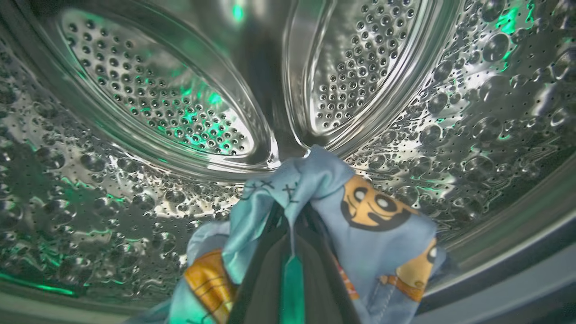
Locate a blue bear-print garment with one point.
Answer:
(373,234)

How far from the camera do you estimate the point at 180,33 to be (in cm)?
25.5

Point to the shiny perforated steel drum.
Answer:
(148, 103)

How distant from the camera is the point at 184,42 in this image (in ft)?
0.864

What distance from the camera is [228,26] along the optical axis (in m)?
0.253

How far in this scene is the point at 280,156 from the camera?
0.376 metres

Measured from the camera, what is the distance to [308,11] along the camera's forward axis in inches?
10.04
